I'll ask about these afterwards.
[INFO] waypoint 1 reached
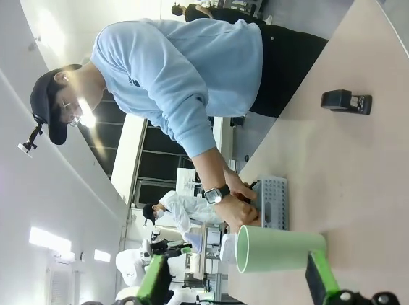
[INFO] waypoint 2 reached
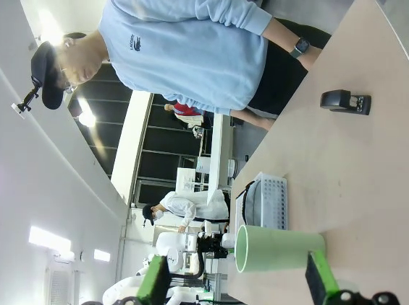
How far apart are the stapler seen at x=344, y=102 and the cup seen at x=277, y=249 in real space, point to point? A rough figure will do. ~26 centimeters.
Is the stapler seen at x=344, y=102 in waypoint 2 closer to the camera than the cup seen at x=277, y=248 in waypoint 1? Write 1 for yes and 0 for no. 1
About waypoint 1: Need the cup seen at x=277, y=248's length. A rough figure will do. ~18 centimeters.
